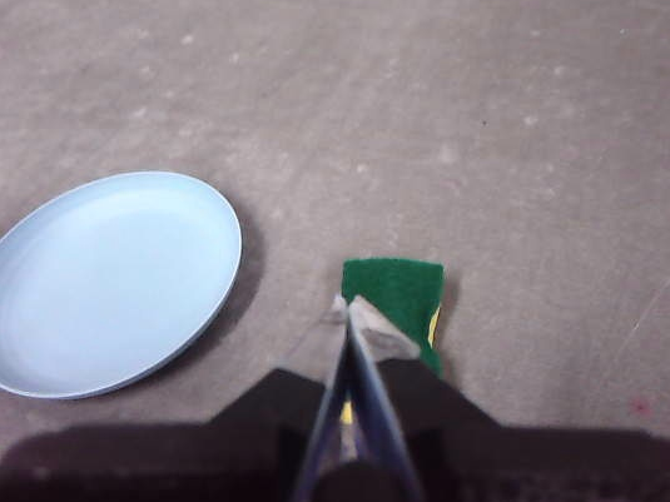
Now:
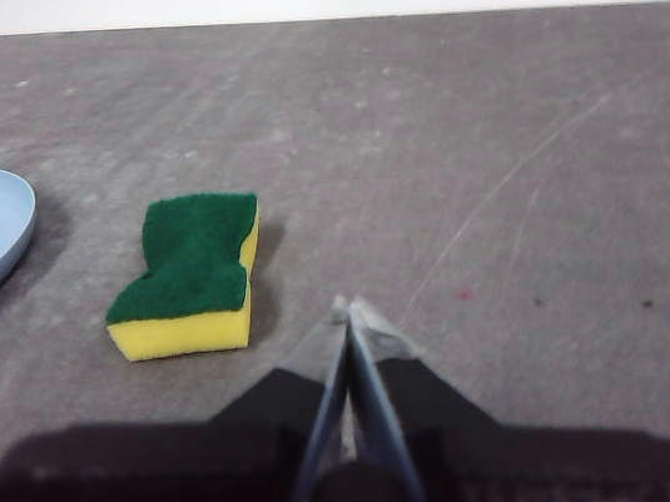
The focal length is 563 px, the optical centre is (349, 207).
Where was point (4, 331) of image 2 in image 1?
[227, 361]
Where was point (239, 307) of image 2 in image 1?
hidden
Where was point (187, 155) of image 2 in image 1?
[358, 170]
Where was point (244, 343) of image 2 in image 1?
hidden
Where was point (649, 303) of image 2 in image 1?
out of view
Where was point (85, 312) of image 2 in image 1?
hidden
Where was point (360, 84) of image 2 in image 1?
[529, 89]
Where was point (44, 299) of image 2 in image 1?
[255, 333]
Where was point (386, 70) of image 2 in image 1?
[558, 71]
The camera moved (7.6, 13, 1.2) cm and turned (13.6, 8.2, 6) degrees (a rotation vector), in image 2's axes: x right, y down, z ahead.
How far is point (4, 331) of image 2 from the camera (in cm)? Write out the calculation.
In image 1: (227, 361)
Lens distortion: small
With the camera's turn undone = (227, 361) rotated by (-13.6, -8.2, -6) degrees = (148, 548)
Shift in y = 548 − 331 = 217 px
Pixels from centre = 548 − 207 = 341 px
Depth = (focal length × move down − pixels from centre × move ahead) ÷ shift = (563 × 13 − 341 × 1.2) ÷ 217 = (7319 − 409.2) ÷ 217 = 6909.8 ÷ 217 = 31.8 cm
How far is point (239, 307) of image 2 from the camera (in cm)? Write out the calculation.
In image 1: hidden, so can't triangulate
Depth ≈ 27.7 cm
